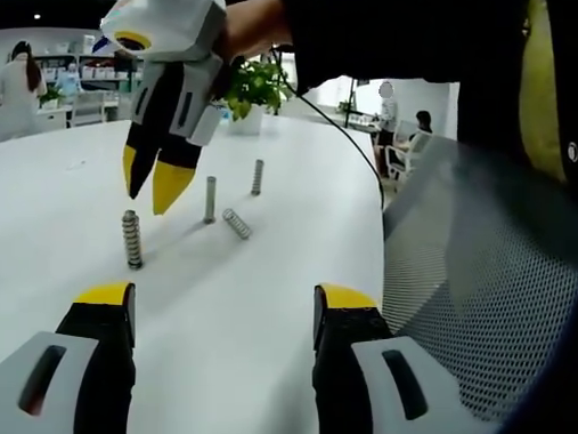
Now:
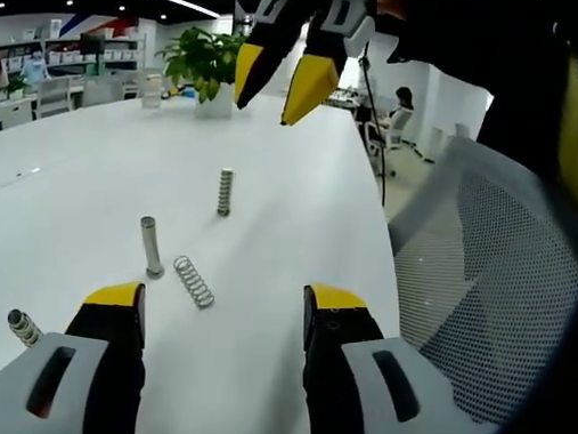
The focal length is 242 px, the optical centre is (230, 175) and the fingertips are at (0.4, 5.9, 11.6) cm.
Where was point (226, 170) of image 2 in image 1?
[259, 159]
